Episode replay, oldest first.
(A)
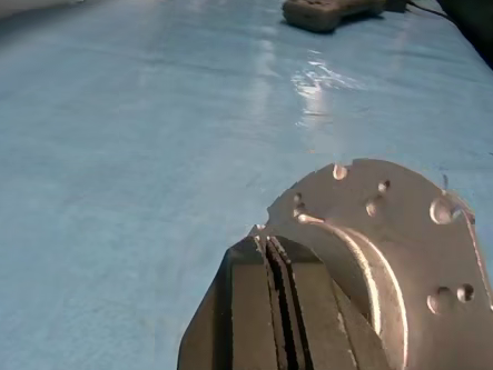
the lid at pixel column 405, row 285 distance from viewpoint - 9.2 cm
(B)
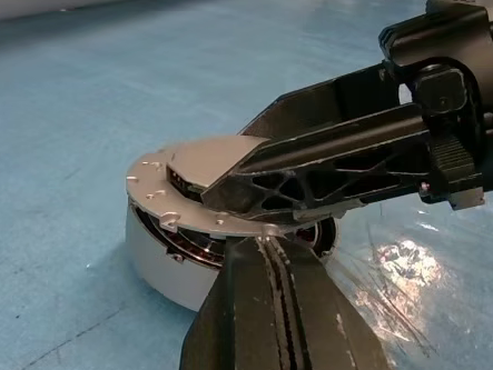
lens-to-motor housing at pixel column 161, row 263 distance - 16.4 cm
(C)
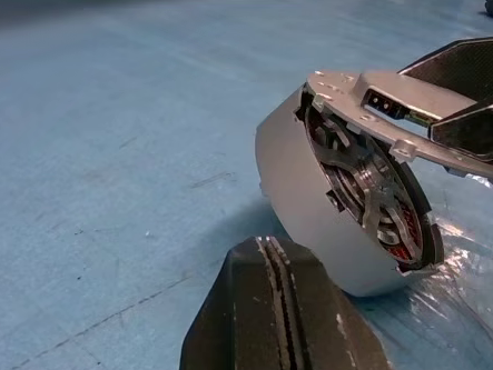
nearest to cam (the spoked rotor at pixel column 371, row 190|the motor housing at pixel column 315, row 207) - the motor housing
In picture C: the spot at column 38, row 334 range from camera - 14.7 cm
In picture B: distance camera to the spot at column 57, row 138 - 30.1 cm
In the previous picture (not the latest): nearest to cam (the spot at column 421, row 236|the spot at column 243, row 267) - the spot at column 243, row 267
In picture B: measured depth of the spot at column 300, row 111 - 19.0 cm
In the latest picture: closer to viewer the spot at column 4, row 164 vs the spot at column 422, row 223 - the spot at column 422, row 223
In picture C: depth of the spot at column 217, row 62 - 38.8 cm
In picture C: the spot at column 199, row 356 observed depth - 6.4 cm
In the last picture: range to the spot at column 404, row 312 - 17.9 cm
